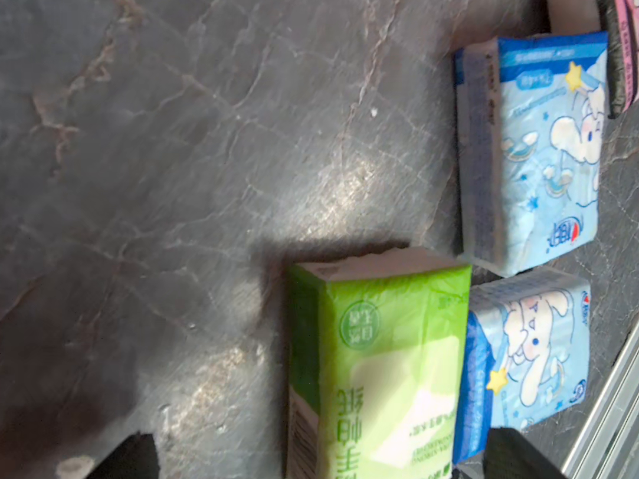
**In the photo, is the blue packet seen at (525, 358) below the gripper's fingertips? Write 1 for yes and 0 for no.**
0

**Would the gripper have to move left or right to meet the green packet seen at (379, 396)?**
right

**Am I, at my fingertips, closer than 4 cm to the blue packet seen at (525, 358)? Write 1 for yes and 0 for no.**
0

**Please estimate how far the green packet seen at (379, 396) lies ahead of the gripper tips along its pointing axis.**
roughly 1.7 cm

